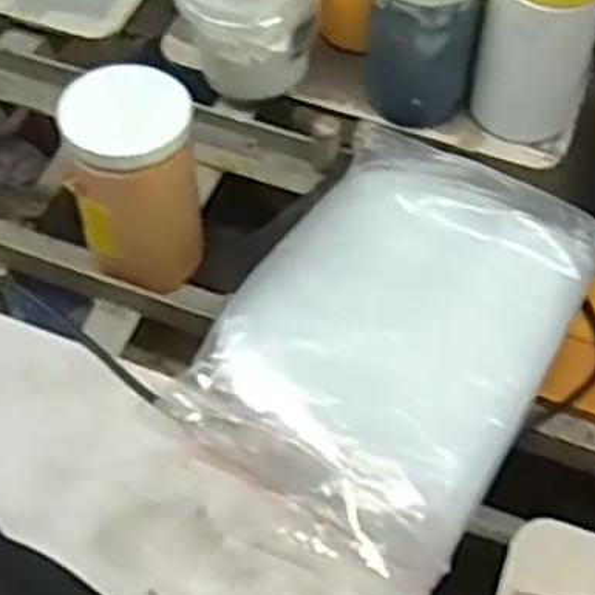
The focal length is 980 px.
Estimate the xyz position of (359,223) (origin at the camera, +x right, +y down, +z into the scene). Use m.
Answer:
(0.050, -0.060, 0.786)

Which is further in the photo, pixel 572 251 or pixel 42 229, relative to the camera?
pixel 42 229

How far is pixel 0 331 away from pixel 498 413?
0.395m

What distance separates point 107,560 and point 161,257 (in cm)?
23.8

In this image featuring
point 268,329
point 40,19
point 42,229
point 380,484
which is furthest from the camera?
point 40,19

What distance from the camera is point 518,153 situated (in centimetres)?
88.7

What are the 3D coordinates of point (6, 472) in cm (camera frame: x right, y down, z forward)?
(-21.0, 12.5, 73.7)

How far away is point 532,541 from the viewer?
69.8 centimetres

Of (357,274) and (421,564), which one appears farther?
(357,274)

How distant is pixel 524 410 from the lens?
28.26 inches

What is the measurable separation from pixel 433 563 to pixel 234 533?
0.141 m

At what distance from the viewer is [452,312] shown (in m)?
0.742

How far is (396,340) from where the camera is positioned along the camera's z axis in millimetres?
727

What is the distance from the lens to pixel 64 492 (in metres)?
0.729

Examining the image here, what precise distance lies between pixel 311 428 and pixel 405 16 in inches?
13.74

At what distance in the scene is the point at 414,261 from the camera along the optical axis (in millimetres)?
765

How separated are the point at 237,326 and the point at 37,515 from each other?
0.192 meters

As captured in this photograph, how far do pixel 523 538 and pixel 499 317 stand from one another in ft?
0.521

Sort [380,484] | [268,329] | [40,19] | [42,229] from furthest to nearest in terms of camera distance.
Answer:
[40,19] → [42,229] → [268,329] → [380,484]

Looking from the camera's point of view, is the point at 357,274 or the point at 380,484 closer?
the point at 380,484

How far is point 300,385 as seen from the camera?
69.9 centimetres

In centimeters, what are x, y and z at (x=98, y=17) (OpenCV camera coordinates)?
(-20.2, -28.3, 98.1)

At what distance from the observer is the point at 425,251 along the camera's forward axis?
2.528ft
